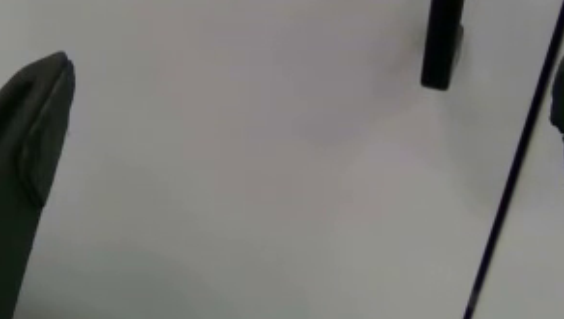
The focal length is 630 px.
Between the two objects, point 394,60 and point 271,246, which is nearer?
point 394,60

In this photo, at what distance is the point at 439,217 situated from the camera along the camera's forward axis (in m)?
0.318

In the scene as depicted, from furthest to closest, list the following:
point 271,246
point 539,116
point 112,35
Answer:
point 271,246, point 112,35, point 539,116

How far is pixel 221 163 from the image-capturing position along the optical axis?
0.352 meters

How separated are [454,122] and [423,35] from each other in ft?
0.148

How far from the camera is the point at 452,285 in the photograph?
0.351 metres

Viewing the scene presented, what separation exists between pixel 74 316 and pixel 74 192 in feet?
0.635

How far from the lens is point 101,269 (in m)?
0.497

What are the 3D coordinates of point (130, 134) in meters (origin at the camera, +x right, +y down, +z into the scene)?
(-0.089, -0.015, 0.366)

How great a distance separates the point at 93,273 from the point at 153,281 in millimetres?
62

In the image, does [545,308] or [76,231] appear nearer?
[545,308]

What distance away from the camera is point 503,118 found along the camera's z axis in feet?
0.865

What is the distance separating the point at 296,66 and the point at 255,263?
0.548 feet

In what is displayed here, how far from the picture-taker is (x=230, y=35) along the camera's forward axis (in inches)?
11.23

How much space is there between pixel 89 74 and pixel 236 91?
0.090 metres

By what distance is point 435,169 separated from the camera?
296mm

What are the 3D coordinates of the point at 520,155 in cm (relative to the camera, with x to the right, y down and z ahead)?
(10.3, -0.2, 27.7)

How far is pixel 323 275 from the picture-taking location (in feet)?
1.276

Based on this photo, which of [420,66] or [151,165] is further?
[151,165]

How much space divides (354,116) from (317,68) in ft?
0.098

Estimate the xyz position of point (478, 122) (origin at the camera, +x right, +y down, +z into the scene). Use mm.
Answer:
(83, -16, 269)

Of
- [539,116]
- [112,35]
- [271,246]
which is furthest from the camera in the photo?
[271,246]

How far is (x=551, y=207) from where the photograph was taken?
0.289 metres
